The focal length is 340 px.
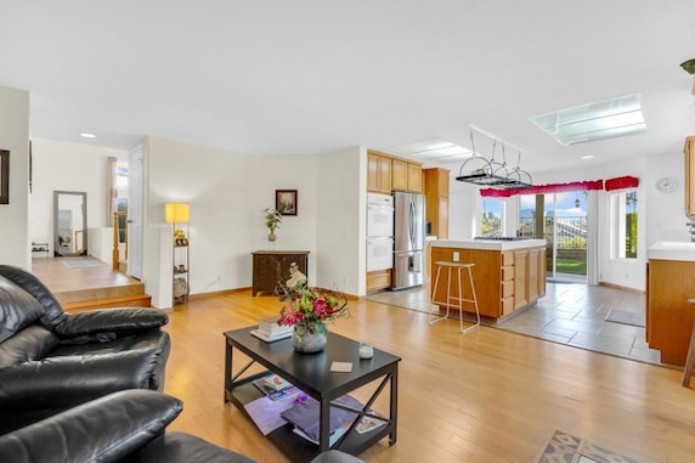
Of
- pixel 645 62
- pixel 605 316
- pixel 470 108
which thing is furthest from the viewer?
pixel 605 316

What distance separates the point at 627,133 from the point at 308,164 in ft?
15.3

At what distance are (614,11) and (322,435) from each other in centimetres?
286

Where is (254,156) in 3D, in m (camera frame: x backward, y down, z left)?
(-5.88, -1.32, 1.65)

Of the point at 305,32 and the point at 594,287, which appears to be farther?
the point at 594,287

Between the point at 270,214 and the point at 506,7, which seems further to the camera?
the point at 270,214

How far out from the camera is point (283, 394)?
2.06 metres

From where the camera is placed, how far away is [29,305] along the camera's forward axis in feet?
6.06

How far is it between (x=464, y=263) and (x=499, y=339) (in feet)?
3.46

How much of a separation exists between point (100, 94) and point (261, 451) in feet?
11.5

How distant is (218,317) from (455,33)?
3.80 m

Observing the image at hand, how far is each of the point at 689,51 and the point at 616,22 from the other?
0.84 meters

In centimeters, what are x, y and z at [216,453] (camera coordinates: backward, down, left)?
(-105, 72, 43)

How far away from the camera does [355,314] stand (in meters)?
4.46

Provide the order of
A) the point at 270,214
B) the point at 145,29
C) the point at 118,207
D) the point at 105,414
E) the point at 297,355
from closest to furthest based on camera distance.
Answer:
the point at 105,414, the point at 297,355, the point at 145,29, the point at 270,214, the point at 118,207

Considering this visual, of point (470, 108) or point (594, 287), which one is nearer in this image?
point (470, 108)

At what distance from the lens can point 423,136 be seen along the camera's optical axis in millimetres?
4767

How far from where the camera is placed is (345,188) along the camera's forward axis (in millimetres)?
5567

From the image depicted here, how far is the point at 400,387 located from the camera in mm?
2434

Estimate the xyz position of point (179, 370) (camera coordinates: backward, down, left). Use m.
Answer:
(-2.60, 1.11, 1.35)

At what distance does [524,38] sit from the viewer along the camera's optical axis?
2375 millimetres

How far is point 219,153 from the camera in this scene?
545 centimetres

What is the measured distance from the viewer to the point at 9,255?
3054mm
